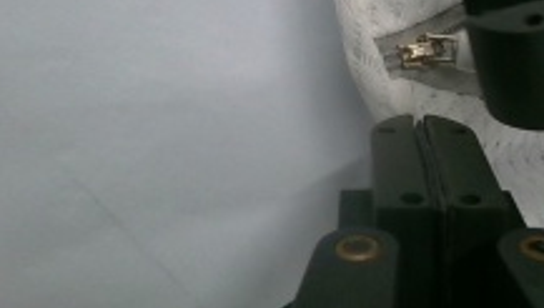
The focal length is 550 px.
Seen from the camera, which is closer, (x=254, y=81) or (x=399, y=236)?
(x=399, y=236)

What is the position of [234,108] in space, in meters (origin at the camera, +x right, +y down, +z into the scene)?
(-0.007, -0.010, 0.120)

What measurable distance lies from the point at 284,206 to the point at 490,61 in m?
0.06

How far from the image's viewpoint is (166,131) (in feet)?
0.38

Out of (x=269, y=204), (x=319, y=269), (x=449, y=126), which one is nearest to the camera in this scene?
(x=319, y=269)

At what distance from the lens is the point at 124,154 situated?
4.41 inches

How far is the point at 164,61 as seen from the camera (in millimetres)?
116

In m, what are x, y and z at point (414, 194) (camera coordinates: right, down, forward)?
(0.022, 0.006, 0.081)

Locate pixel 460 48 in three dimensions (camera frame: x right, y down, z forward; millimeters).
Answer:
(40, -22, 110)

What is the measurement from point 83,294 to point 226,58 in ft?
0.18

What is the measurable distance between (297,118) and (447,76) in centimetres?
3.5

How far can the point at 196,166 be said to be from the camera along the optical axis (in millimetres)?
116

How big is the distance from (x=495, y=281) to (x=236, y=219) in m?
0.06

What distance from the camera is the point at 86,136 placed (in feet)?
0.36

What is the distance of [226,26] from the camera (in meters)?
0.12

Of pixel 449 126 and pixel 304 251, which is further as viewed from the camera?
pixel 304 251

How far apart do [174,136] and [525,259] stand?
7.4 cm

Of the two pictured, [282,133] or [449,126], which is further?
[282,133]

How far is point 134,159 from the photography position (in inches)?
4.42

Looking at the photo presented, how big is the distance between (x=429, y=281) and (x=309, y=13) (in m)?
0.07

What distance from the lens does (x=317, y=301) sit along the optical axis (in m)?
0.06

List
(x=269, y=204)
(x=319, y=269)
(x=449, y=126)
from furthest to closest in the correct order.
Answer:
(x=269, y=204)
(x=449, y=126)
(x=319, y=269)

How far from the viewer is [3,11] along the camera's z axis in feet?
0.36
